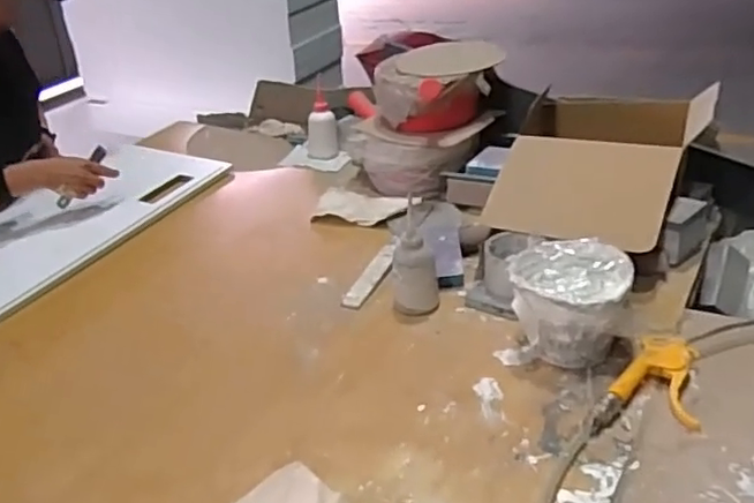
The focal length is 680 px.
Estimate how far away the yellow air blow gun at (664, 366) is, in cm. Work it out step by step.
Opposite edges: (681, 337), (681, 425)
Physical size ~ 9.6 cm
Size in pixels = 425 - 337 = 88 px
Depth = focal length * physical size / size in pixels = 680 * 9.6 / 88 = 74.2 cm
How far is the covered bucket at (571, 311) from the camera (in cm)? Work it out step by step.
Opposite edges: (572, 239), (572, 369)
Physical size ~ 15.7 cm
Size in pixels = 369 - 239 = 130 px
Depth = focal length * physical size / size in pixels = 680 * 15.7 / 130 = 82.1 cm
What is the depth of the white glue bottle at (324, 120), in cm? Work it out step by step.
Opposite edges: (317, 79), (325, 160)
Physical size ~ 17.6 cm
Size in pixels = sqrt((325 - 317)**2 + (160 - 79)**2) = 81 px
Depth = focal length * physical size / size in pixels = 680 * 17.6 / 81 = 147.8 cm
